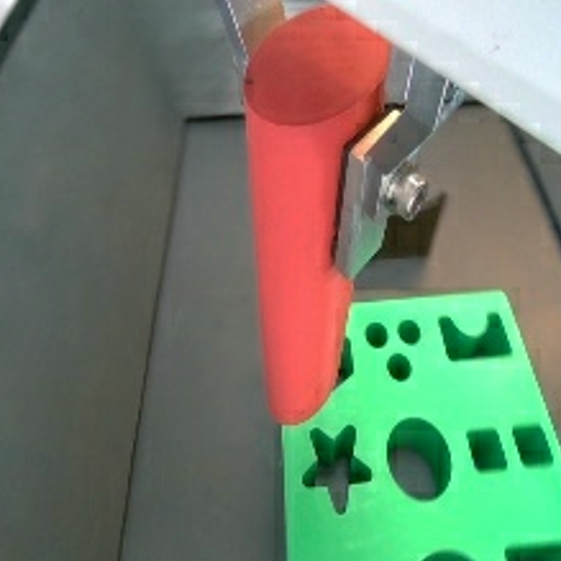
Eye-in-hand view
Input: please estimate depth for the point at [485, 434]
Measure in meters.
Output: 0.337
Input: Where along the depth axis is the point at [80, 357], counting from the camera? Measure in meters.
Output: 0.374
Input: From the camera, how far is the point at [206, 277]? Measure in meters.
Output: 0.486
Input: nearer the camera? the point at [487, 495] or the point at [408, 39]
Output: point at [408, 39]
